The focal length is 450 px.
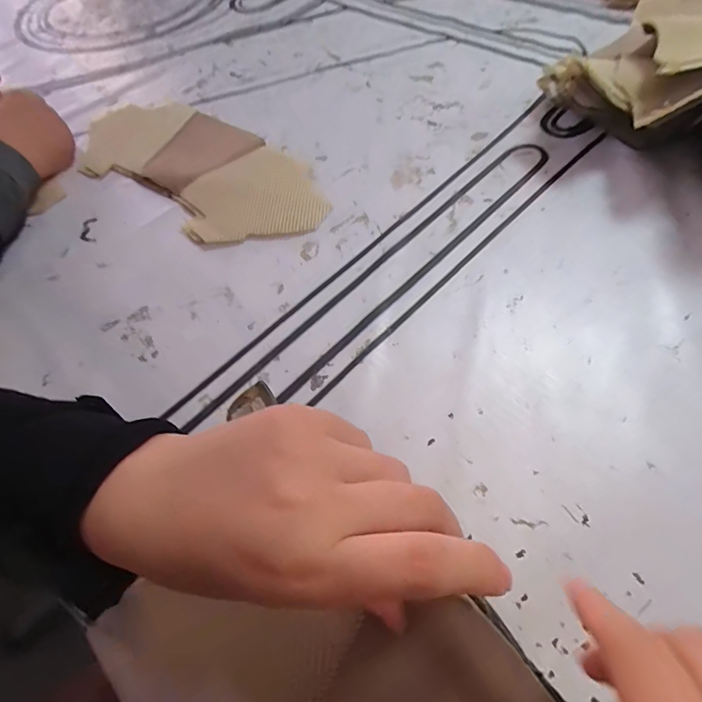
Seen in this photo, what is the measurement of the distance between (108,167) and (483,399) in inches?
18.77

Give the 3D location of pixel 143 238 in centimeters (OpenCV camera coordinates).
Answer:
(-20.3, -11.1, 43.6)

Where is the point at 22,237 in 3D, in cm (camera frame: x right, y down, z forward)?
(-33.1, -11.5, 44.9)

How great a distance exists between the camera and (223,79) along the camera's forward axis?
1.920ft

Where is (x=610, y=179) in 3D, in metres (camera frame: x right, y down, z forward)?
(0.246, -0.163, 0.423)

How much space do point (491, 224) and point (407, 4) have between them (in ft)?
1.61

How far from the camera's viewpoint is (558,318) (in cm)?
34.7

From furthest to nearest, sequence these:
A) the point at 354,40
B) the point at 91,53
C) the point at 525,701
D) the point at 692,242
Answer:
the point at 91,53, the point at 354,40, the point at 692,242, the point at 525,701

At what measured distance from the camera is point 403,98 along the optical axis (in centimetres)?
51.7

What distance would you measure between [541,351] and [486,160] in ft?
0.75

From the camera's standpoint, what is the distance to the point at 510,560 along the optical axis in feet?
0.85

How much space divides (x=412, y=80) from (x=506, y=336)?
380 millimetres

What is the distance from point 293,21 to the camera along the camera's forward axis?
0.65m

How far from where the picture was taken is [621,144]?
1.461 ft

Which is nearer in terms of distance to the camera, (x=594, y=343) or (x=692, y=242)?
(x=594, y=343)

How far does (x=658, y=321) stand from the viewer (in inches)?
13.17

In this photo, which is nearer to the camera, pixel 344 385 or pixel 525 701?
pixel 525 701

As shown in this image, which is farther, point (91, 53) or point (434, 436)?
point (91, 53)

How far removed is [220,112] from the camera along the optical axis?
21.50 inches

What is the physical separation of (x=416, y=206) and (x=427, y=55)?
281mm

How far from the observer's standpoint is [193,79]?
0.58 meters

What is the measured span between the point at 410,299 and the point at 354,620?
0.24m

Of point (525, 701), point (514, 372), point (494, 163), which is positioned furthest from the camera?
point (494, 163)
